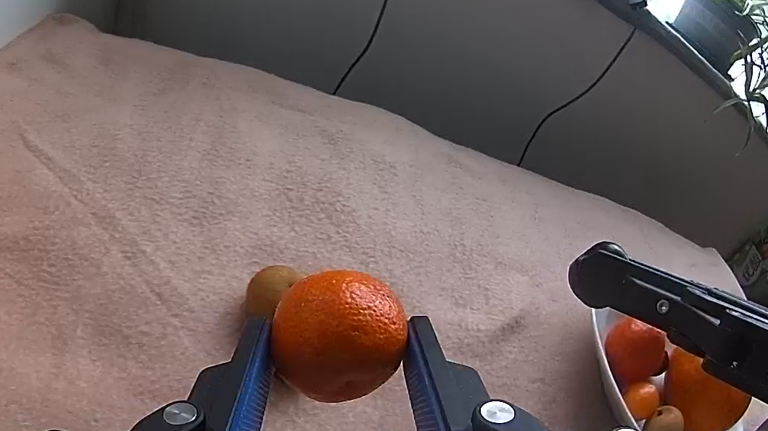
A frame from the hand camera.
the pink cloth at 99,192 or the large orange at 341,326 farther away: pink cloth
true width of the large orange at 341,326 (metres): 0.034
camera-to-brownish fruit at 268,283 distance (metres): 0.173
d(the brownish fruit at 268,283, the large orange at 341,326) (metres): 0.076
